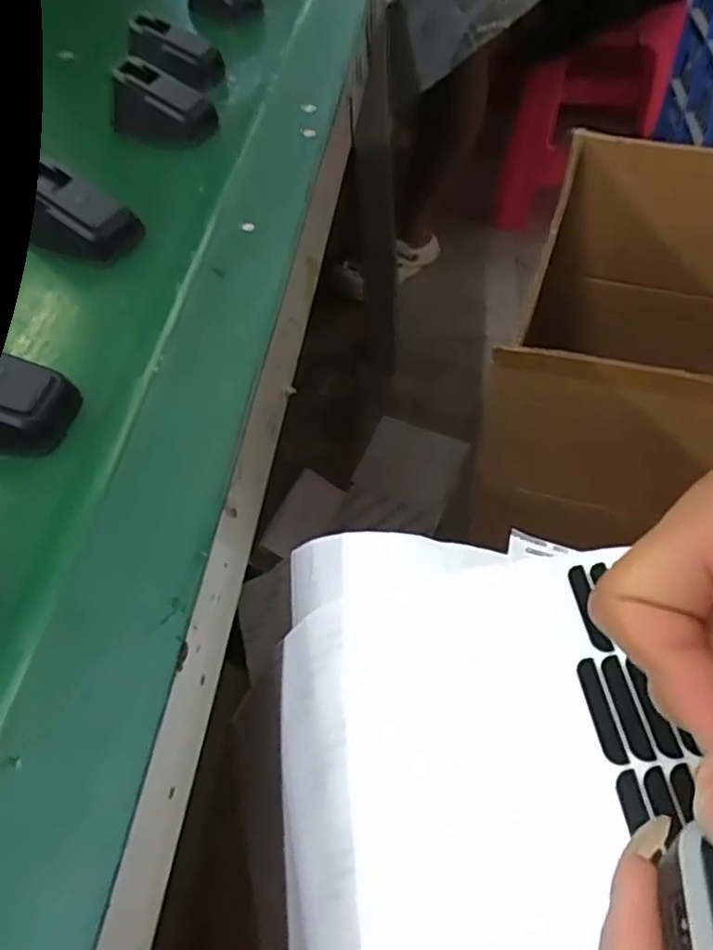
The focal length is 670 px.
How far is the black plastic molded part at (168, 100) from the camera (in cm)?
46.6
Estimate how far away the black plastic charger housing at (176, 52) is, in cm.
52.4
